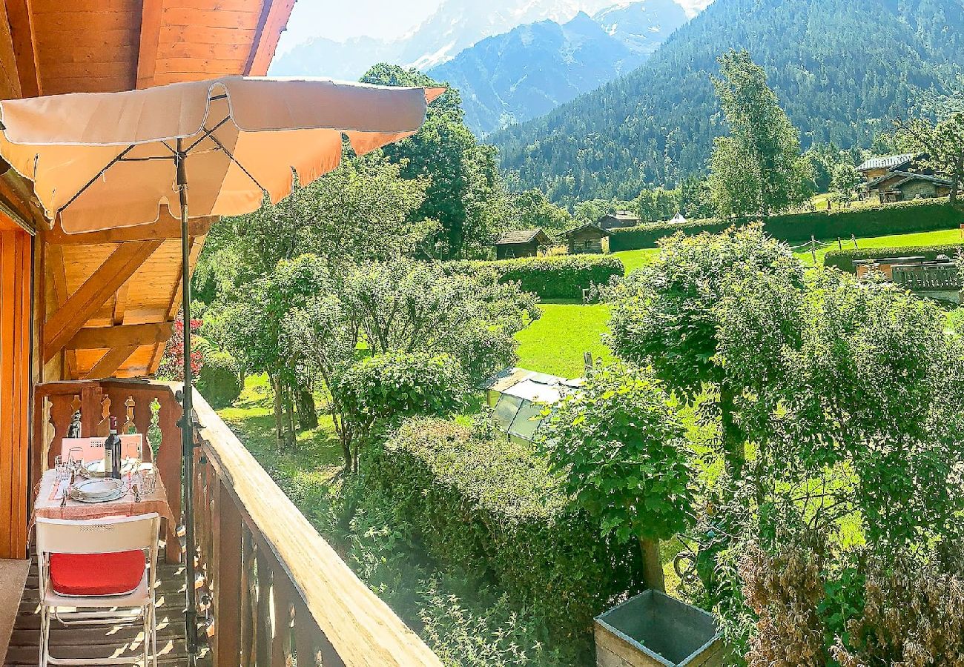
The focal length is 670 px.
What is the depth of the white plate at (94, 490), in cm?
325.0
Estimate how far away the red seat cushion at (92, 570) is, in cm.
276.2
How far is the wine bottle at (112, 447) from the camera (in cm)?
339.3
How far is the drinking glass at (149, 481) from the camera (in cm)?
347.9
